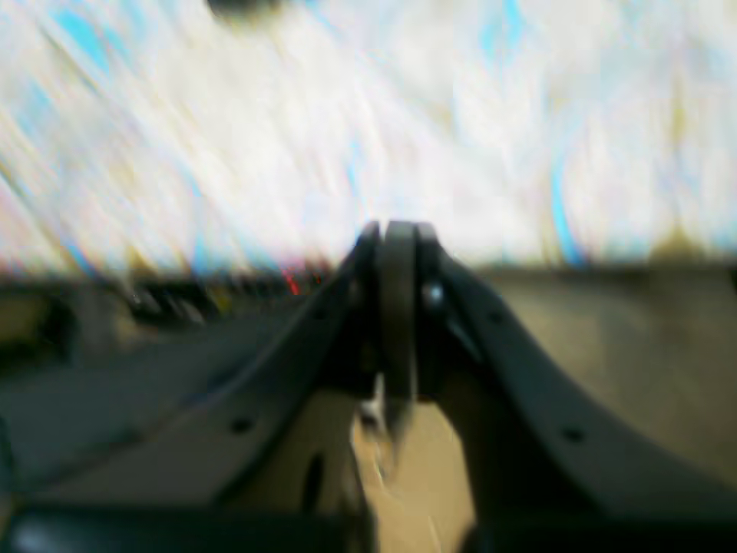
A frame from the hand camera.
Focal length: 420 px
Now determine: the spot at [444, 199] or the spot at [120, 158], which is farther from the camera? Answer: The spot at [120, 158]
Now determine: the spot at [201, 27] or the spot at [517, 350], which is farther from the camera? Answer: The spot at [201, 27]
Now determine: the spot at [636, 478] or the spot at [182, 201], which is farther from the camera? Answer: The spot at [182, 201]
How far does the camera sit from the spot at [15, 56] (mm)? Answer: About 234 mm
how far away is the spot at [201, 27] from the spot at [182, 201]
(Unit: mm) Answer: About 80 mm
Roughly how far is the spot at [636, 478] from the spot at [15, 56] in the actual scene (mm)? Answer: About 318 mm
